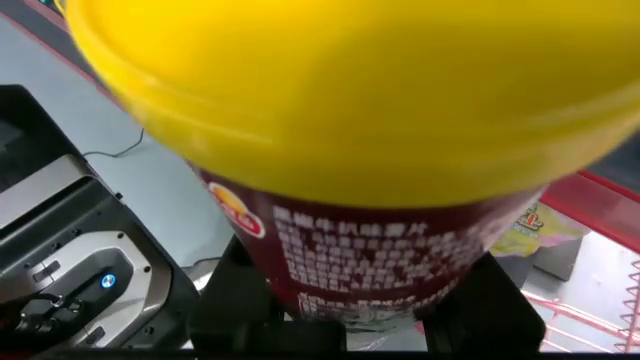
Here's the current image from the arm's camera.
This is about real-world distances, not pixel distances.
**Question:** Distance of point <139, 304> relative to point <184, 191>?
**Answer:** About 1.00 m

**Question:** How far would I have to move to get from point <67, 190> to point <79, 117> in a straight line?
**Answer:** About 1.29 m

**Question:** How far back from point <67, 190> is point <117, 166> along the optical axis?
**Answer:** About 0.92 m

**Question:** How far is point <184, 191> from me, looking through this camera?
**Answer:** About 1.30 m

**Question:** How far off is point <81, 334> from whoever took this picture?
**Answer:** About 0.35 m

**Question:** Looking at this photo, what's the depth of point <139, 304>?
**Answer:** About 0.36 m

